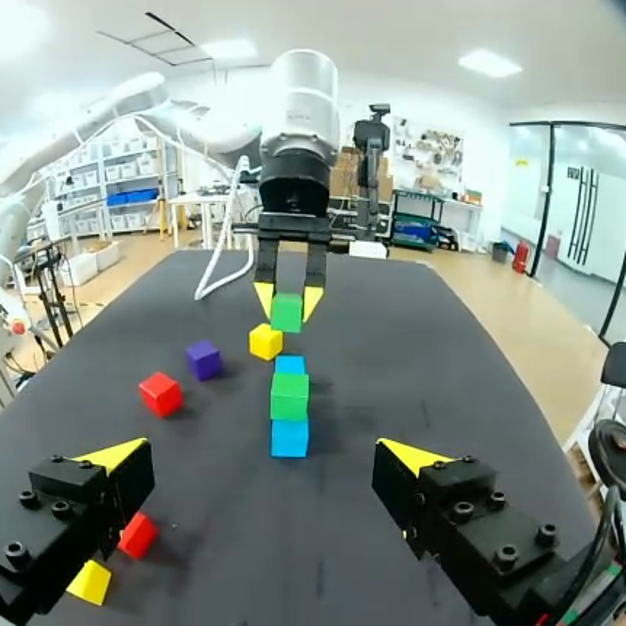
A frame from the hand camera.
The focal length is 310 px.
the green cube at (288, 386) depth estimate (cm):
25.0
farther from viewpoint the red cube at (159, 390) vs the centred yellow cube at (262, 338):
centred yellow cube
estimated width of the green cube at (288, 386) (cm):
2.9
